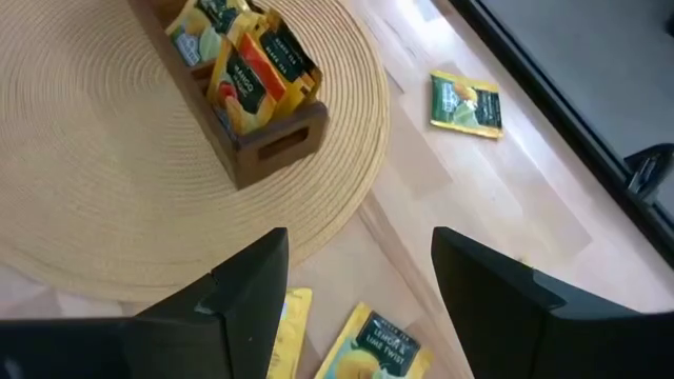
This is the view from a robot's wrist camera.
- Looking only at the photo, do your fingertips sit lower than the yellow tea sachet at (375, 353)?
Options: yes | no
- no
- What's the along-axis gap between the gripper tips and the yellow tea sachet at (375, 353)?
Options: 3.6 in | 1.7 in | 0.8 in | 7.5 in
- 3.6 in
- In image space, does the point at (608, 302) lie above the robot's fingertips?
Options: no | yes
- no
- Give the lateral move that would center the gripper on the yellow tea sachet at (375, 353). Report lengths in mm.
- right 18 mm
